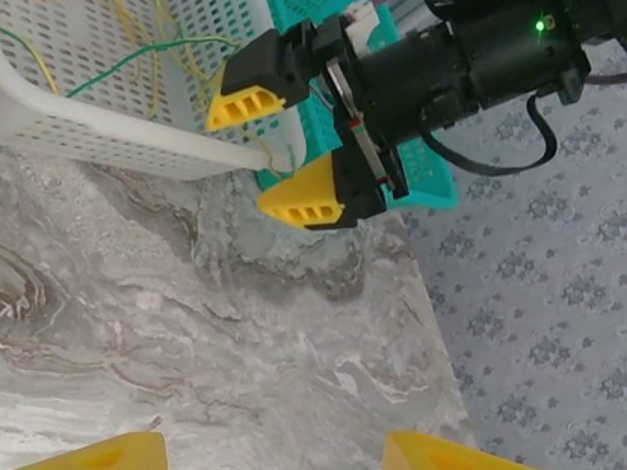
<question>How far does the arm still need to advance before the fingertips are even with the white perforated plastic basket at (79, 127)?</question>
<answer>About 27.3 cm along the axis.</answer>
<question>How much left-right adjustment before the fingers are lined up with the white perforated plastic basket at (79, 127)?</question>
<answer>Approximately 11.4 cm to the left.</answer>
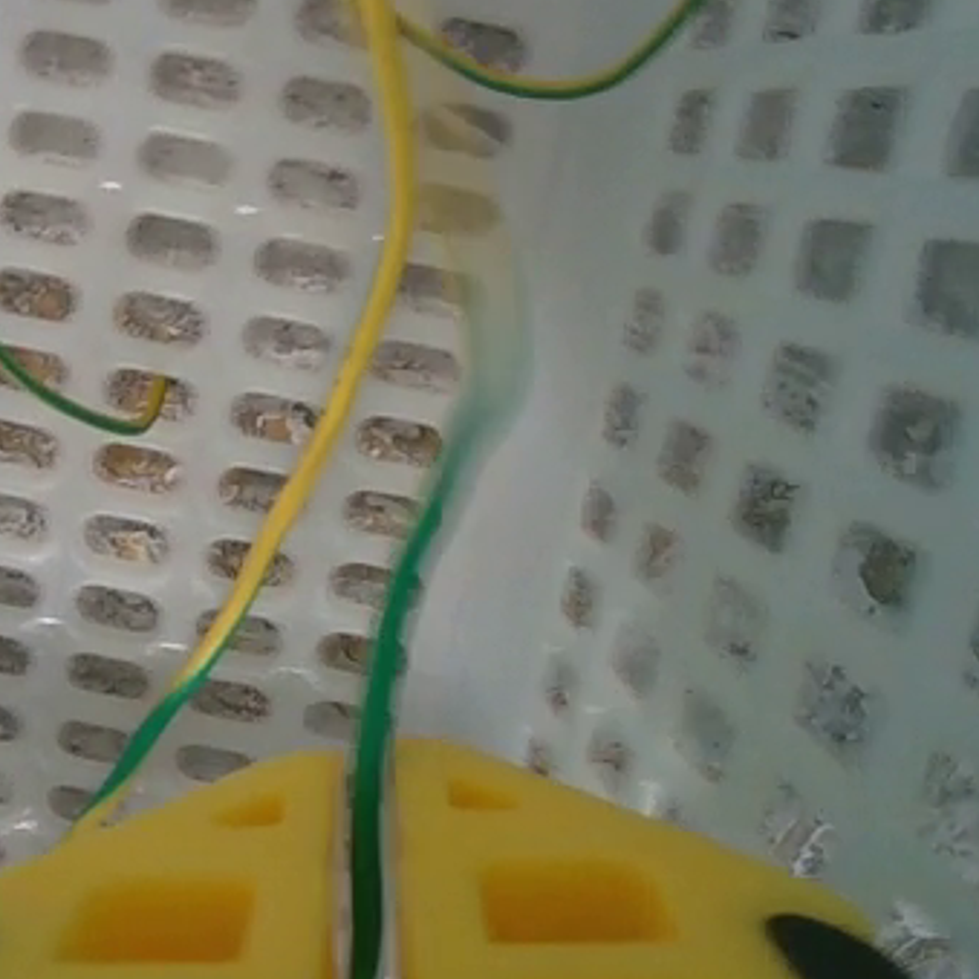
<question>How much left-right adjustment before the fingers are lined up with the white basket at (928, 342)?</question>
<answer>Approximately 3.9 cm to the right.</answer>
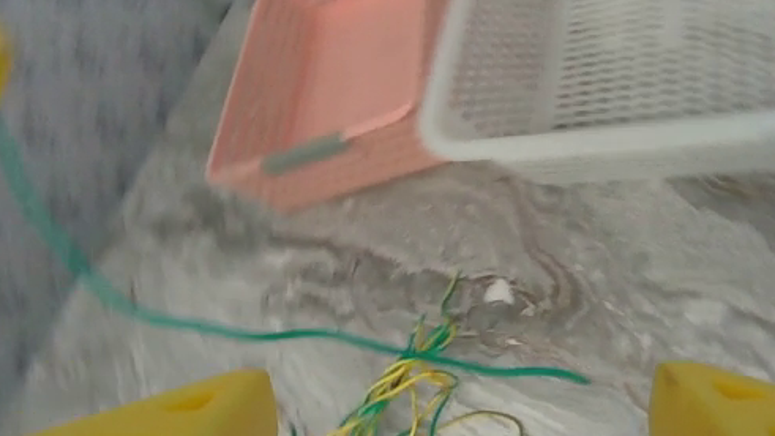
<question>How much left-right adjustment before the fingers are lined up with the white basket at (658, 138)?</question>
<answer>Approximately 9.9 cm to the right.</answer>
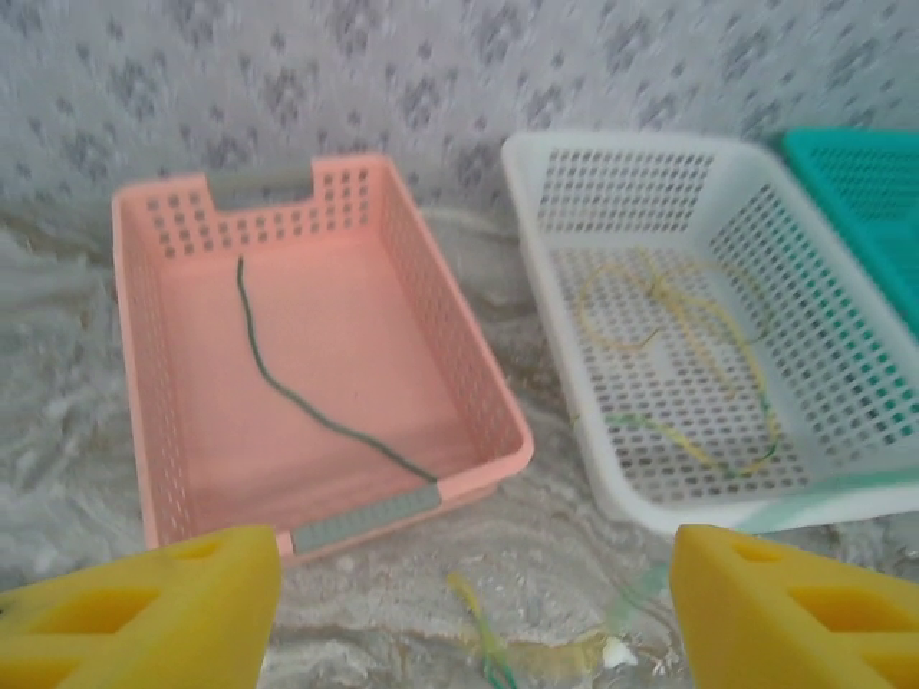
<question>How much left-right adjustment before the fingers are lined up with the pink perforated plastic basket at (463, 359)?</question>
<answer>Approximately 0.7 cm to the left.</answer>
